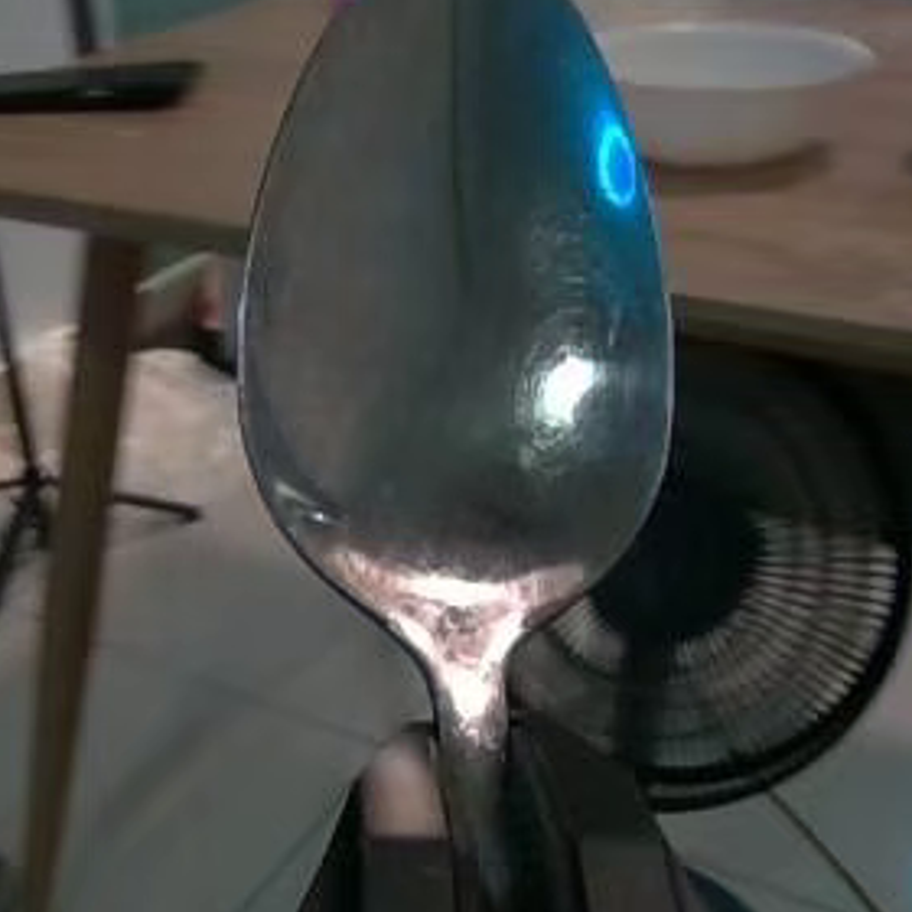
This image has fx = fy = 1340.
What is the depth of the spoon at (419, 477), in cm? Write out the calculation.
True size ~ 3.8 cm
Edges: (255, 477), (662, 477)
Apparent size = 662 - 255 = 407 px
Distance = focal length * true size / apparent size = 1340 * 3.8 / 407 = 12.5 cm
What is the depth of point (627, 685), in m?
0.87
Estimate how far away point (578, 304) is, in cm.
11.9
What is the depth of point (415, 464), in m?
0.12
